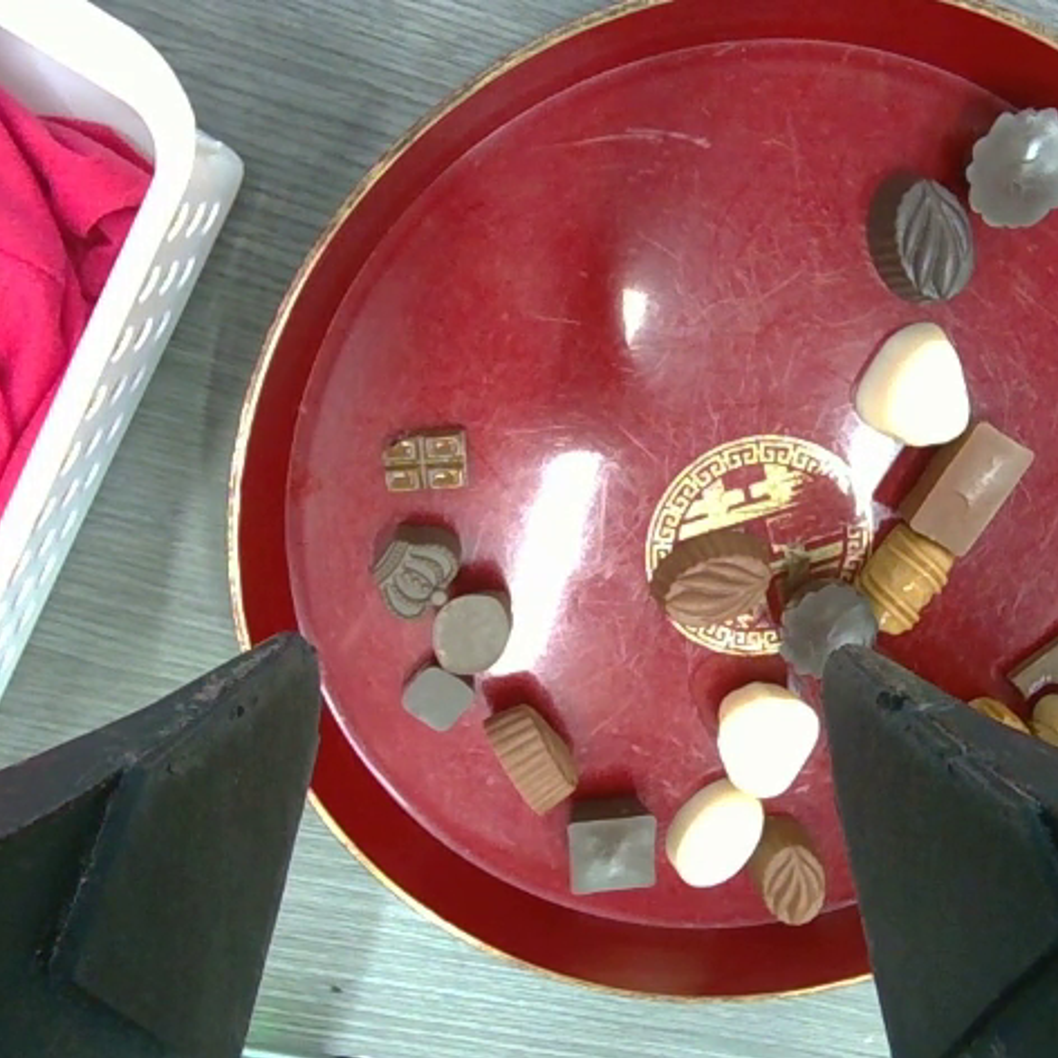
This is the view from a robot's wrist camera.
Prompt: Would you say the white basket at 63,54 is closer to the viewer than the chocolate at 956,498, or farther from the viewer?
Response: Closer.

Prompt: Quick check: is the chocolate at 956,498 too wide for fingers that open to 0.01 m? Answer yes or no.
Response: Yes.

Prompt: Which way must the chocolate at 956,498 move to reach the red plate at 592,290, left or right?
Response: Left.

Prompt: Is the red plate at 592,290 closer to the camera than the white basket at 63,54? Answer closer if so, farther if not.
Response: Farther.

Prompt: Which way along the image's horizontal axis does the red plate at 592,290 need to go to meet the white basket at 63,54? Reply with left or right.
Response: Left.

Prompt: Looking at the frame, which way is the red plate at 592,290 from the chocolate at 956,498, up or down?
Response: Up.

